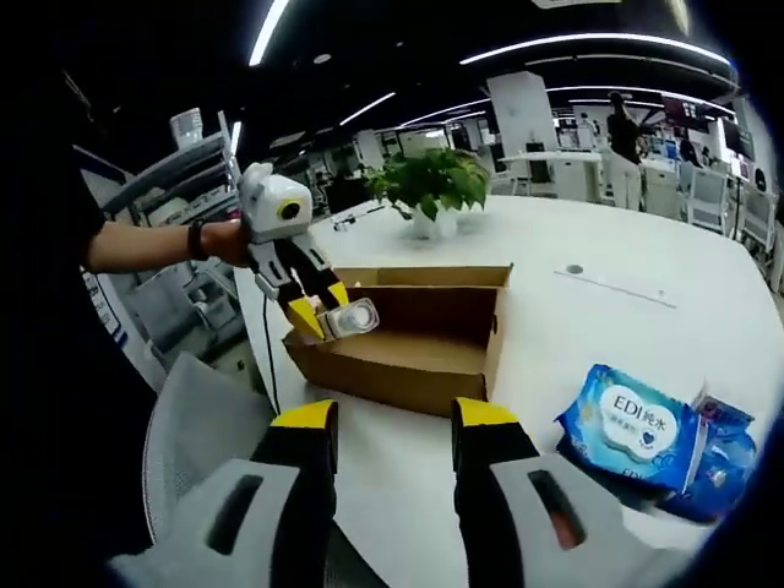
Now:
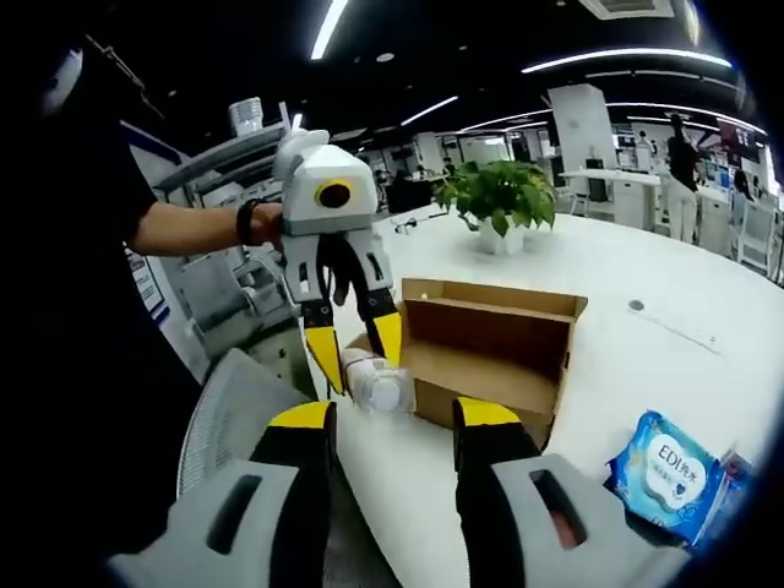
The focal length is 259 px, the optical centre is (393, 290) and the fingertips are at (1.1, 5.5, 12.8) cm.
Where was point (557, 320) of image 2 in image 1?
[485, 288]
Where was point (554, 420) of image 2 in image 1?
[487, 380]
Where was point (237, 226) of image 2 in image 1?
[187, 242]
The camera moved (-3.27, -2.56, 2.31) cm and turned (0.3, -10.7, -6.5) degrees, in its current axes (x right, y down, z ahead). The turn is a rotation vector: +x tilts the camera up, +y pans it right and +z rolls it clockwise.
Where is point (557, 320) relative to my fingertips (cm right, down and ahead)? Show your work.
In image 1: (485, 288)
Lens distortion: too large to triangulate
Depth ~ 29.4 cm
Right of the camera ~ 22.1 cm
Down from the camera ~ 4.1 cm
Offset = (right, down, depth) - fingertips = (22.1, 4.1, 29.4) - (1.1, 5.5, 12.8) = (21.0, -1.4, 16.6) cm
Is that point where the fingertips would close? no
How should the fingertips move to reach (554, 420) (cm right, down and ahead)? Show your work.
In image 1: (487, 380)
Lens distortion: too large to triangulate
Depth ~ 18.6 cm
Right of the camera ~ 15.2 cm
Down from the camera ~ 12.4 cm
Offset = (right, down, depth) - fingertips = (15.2, 12.4, 18.6) - (1.1, 5.5, 12.8) = (14.1, 6.9, 5.8) cm
Is that point where the fingertips would close? no
